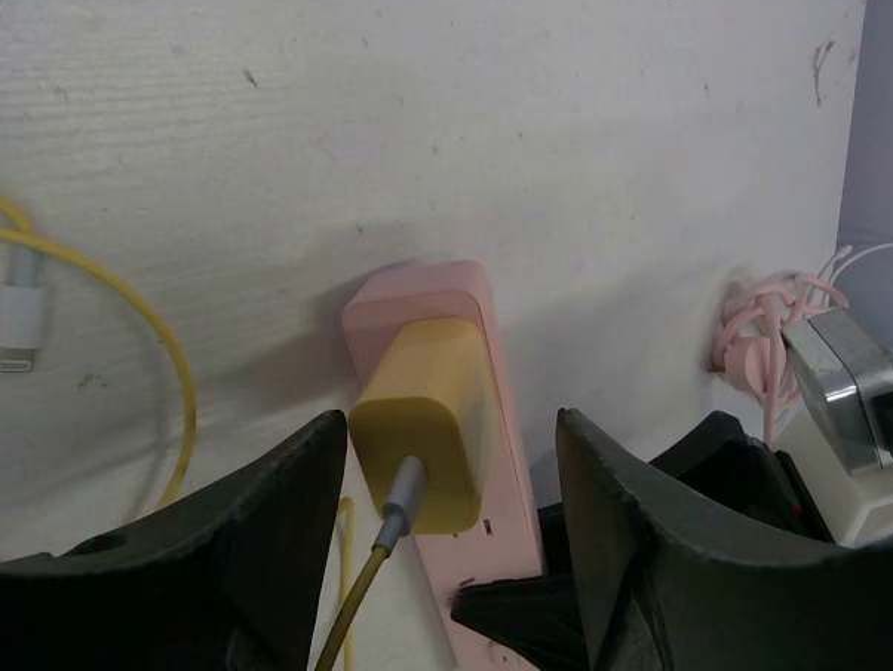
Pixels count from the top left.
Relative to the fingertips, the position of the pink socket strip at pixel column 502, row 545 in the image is lower.
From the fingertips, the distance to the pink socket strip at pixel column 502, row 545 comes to 9 cm.
